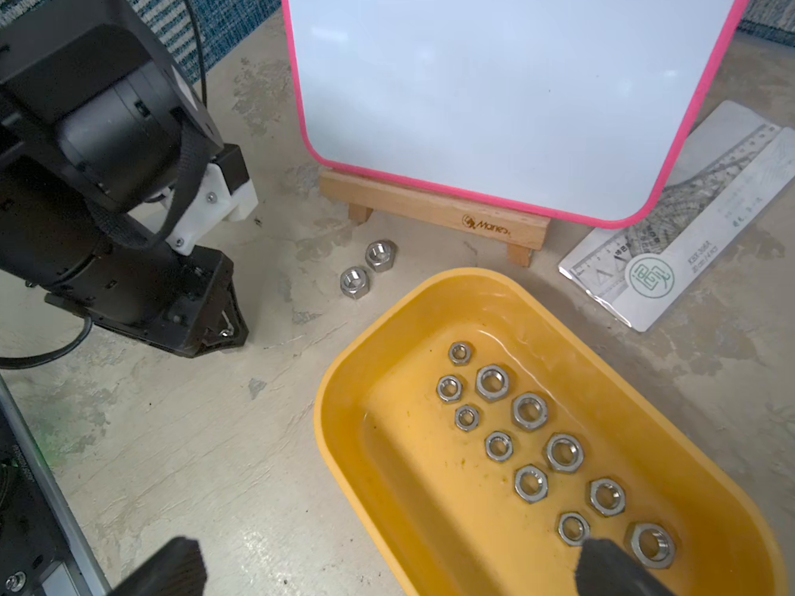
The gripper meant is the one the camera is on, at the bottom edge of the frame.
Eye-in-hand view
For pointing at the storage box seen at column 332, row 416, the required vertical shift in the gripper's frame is down.
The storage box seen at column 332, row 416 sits 19.0 cm from the gripper's fingertips.
